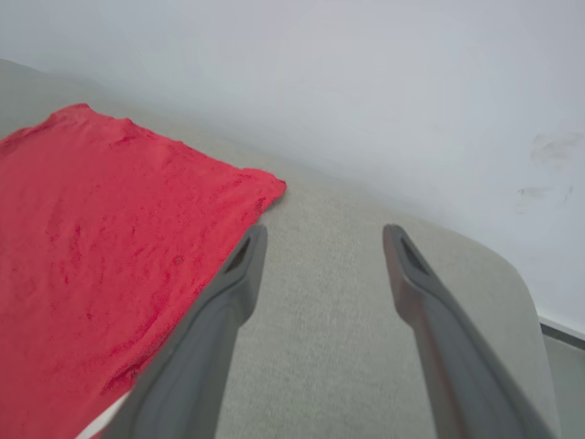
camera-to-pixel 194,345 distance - 0.068 metres.
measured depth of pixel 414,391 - 0.269 metres.
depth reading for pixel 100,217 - 0.335 metres.
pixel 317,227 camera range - 0.379 metres.
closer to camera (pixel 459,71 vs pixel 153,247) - Pixel 153,247.
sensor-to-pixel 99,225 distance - 0.329 metres.
